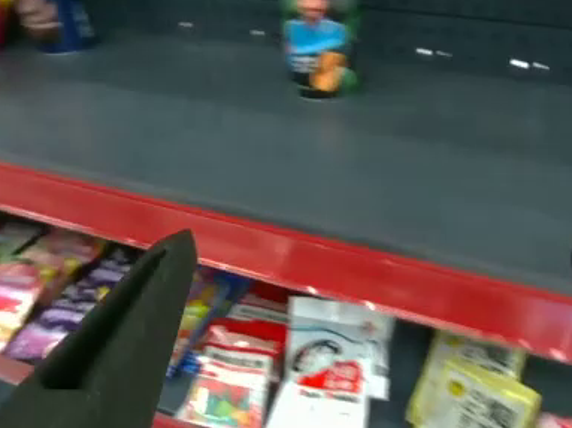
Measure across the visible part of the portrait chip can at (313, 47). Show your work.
Physical size ≈ 6.4 cm
Endpoints: (284, 47), (354, 47)
Apparent size = 354 - 284 = 70 px
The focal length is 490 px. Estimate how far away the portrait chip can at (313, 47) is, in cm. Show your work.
Distance = focal length · physical size / apparent size = 490 · 6.4 / 70 = 44.8 cm
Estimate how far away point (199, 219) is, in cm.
35.4
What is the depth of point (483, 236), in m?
0.33
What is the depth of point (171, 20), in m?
0.61
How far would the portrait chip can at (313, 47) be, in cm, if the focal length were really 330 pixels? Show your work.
Distance = focal length · physical size / apparent size = 330 · 6.4 / 70 = 30.2 cm
